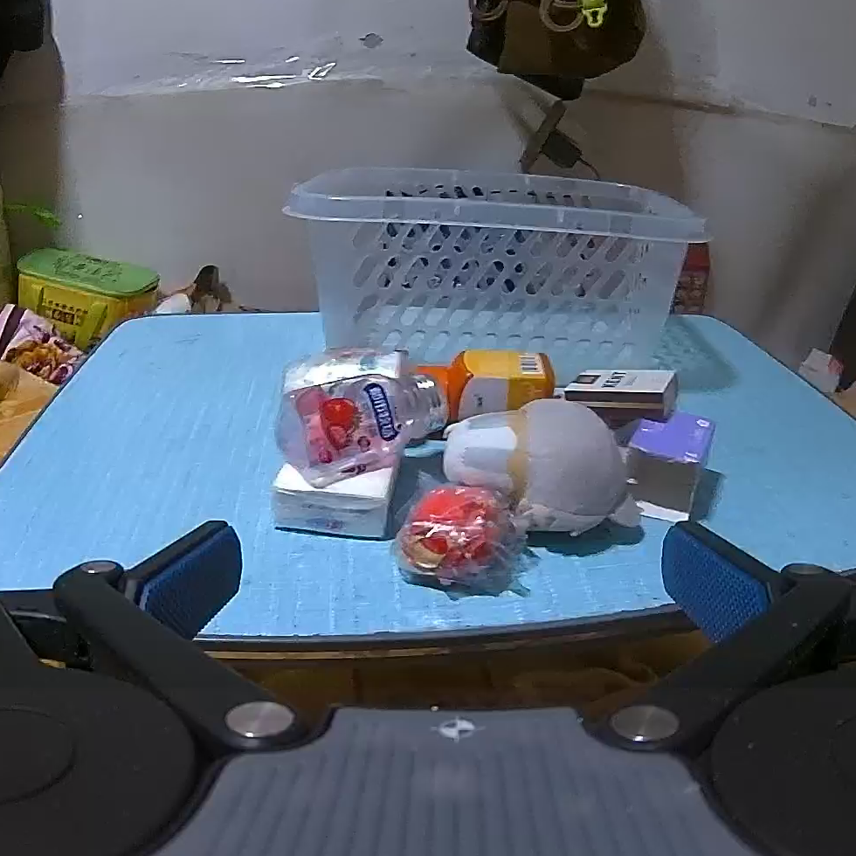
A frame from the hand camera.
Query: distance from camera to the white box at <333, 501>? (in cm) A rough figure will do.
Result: approximately 28 cm
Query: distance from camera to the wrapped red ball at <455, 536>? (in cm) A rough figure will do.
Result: approximately 25 cm
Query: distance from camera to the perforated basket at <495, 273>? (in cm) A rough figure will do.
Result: approximately 41 cm
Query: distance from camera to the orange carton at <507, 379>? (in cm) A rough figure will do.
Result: approximately 35 cm
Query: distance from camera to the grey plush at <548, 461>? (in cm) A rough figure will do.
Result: approximately 28 cm
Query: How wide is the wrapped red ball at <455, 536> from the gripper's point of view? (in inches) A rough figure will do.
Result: approximately 2 in
